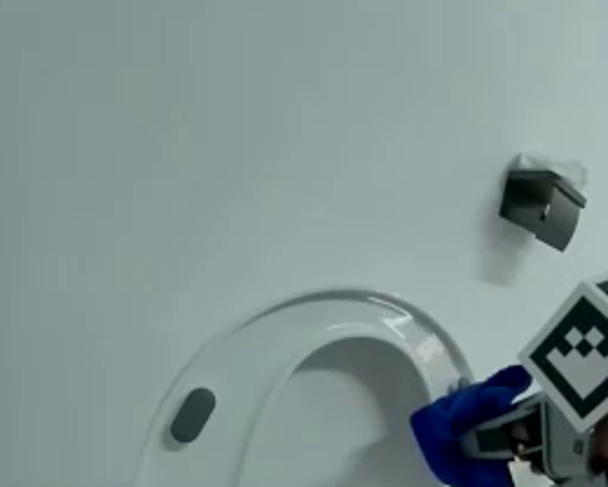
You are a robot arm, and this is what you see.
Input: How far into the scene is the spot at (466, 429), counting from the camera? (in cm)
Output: Estimated at 24.6 centimetres.
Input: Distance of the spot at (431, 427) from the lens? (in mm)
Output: 266 millimetres or so.
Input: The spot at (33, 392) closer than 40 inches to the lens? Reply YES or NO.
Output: YES
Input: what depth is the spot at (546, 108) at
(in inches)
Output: It's roughly 27.9 inches from the lens.
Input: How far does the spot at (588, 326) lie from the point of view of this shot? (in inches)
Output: Roughly 6.2 inches.
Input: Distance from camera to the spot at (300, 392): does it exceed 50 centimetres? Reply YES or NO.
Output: NO
